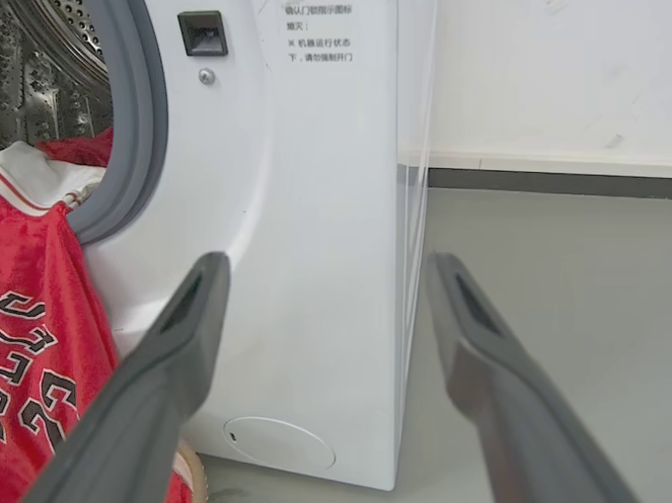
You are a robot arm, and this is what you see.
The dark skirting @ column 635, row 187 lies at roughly 0.862 metres from the camera.
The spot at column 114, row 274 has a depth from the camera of 0.394 metres.
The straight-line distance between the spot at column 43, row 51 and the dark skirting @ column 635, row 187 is 0.958 metres.
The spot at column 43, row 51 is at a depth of 0.664 metres.
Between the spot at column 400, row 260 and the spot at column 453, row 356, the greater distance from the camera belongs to the spot at column 400, row 260.
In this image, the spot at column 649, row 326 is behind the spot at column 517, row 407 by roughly 0.597 metres.
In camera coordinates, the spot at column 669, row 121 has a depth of 0.782 metres.
